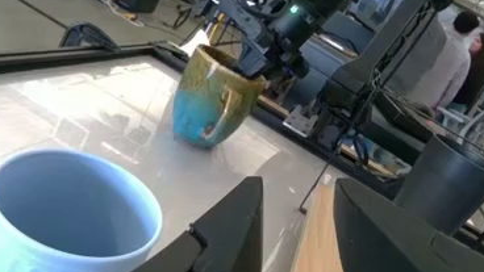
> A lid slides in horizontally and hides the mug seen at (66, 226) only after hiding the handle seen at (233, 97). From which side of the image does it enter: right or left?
right
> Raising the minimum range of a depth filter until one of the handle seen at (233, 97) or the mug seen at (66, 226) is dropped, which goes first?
the mug
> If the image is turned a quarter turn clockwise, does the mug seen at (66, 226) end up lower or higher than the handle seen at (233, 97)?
higher
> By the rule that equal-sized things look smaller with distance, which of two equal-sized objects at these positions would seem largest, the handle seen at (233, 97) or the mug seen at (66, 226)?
the mug
